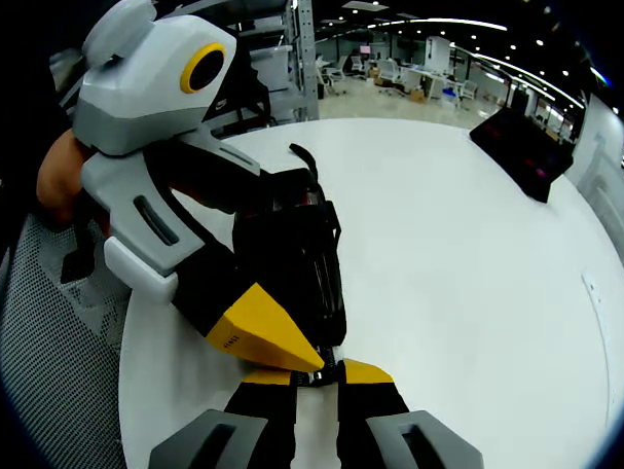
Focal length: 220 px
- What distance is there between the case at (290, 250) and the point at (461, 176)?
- 28.2 centimeters
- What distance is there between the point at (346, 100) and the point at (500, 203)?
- 316.5 centimeters
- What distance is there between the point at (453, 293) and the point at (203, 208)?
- 28.5 centimeters
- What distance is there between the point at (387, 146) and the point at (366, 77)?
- 455.2 centimeters
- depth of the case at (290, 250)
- 10.4 centimeters
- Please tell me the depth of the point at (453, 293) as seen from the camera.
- 14.4 centimeters
